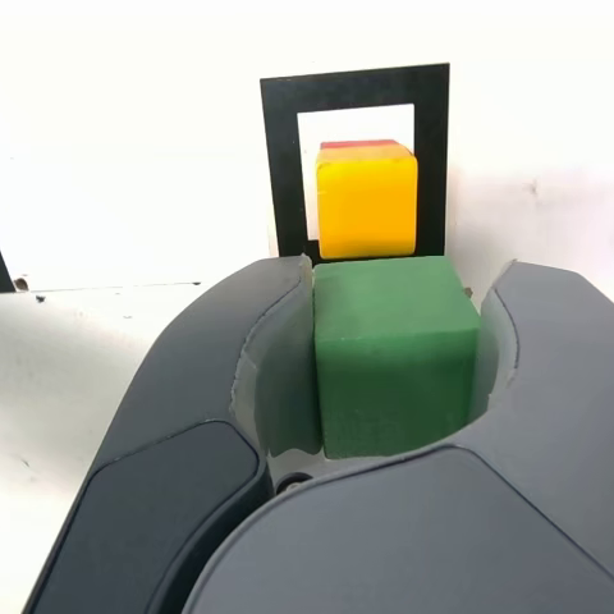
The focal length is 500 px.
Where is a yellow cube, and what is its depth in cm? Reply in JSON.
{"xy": [366, 178], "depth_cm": 19.8}
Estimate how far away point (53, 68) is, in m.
0.258
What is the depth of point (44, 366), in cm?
33.6
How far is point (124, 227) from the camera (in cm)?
29.3
